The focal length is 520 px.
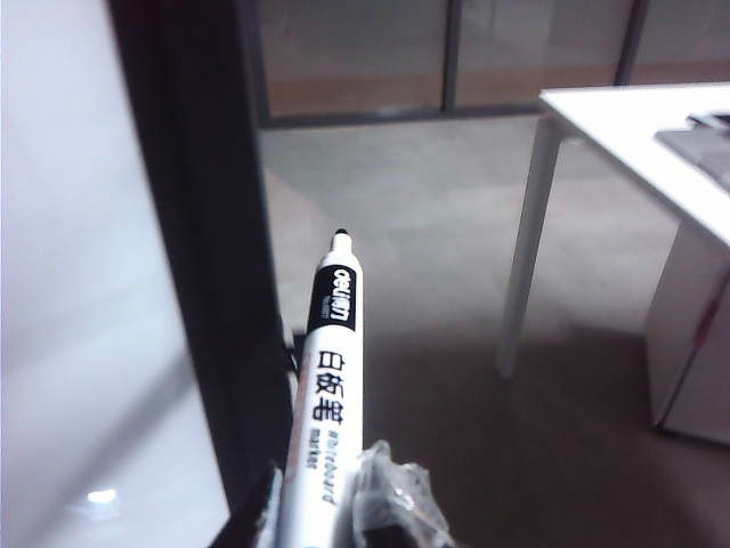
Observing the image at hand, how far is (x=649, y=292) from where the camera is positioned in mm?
1698

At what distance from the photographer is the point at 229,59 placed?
0.461 feet

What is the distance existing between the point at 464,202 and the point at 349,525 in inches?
86.78

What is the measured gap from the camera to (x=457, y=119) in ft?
10.06

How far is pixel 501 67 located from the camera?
2.88m

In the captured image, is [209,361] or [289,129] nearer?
[209,361]

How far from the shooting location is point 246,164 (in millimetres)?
156

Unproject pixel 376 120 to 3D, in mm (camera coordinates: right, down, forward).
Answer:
(31, -861, 2942)

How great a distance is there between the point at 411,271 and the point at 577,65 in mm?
1893

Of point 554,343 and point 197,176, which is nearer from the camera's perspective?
point 197,176

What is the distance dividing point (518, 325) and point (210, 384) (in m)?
1.20

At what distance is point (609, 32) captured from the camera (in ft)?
9.30

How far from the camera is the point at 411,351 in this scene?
150.7 cm

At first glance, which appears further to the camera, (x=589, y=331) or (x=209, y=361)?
(x=589, y=331)

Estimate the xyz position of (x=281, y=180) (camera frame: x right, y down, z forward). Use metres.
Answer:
(-0.422, -0.427, 2.422)

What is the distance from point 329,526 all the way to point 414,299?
1.62 m

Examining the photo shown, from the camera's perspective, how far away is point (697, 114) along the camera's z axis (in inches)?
34.85
